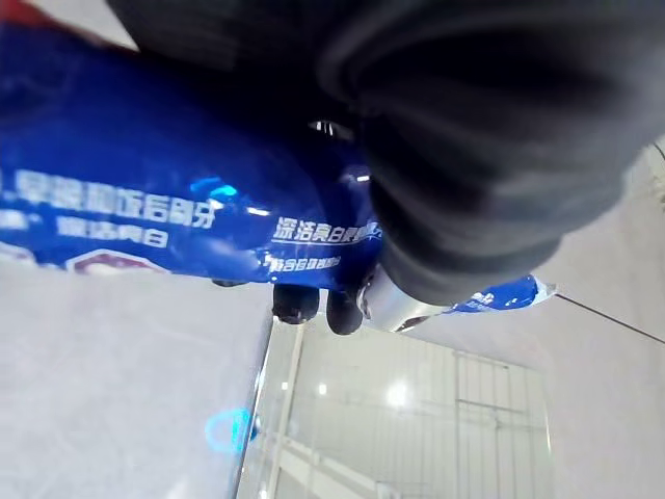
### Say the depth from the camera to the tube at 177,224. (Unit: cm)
about 8.0 cm

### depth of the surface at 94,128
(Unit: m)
about 0.065 m

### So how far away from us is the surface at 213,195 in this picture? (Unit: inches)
about 3.1 in

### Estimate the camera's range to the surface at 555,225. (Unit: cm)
about 6.2 cm

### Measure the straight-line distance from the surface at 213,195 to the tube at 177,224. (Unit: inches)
about 0.5 in

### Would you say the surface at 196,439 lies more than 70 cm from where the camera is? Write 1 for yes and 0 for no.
0

